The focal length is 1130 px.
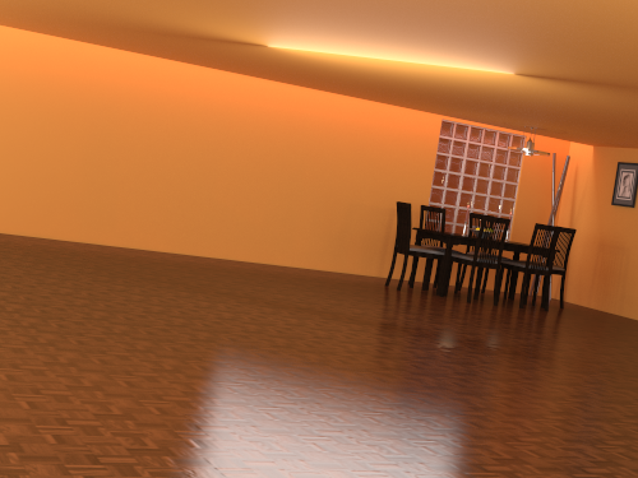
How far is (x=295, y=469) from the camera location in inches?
133

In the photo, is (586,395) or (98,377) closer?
(98,377)

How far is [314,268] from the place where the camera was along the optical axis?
11277mm

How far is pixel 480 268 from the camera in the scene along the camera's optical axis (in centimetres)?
1058

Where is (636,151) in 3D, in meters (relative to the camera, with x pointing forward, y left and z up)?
(11.32, -3.24, 0.90)

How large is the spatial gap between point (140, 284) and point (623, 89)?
11.1 feet

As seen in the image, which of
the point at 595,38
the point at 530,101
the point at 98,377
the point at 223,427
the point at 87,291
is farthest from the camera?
the point at 530,101

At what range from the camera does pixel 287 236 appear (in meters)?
11.1

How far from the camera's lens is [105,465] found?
3.14 metres

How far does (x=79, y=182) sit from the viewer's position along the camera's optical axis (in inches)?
405

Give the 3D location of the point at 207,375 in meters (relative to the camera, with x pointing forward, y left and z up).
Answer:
(4.69, 0.45, -0.55)

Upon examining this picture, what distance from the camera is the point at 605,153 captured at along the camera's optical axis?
11775 mm

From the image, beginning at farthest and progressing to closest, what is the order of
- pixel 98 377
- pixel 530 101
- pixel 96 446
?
pixel 530 101
pixel 98 377
pixel 96 446

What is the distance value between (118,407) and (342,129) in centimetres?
759

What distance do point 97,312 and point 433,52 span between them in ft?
7.92

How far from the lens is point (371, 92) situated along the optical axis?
993cm

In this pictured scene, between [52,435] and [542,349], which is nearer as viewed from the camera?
[52,435]

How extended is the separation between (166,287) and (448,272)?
3.51m

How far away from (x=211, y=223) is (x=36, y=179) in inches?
64.1

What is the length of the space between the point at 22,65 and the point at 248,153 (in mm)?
2169

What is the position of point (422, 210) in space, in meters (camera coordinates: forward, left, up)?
(11.13, -1.03, 0.28)

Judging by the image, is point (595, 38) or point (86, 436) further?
point (595, 38)

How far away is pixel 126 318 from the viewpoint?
6011 millimetres
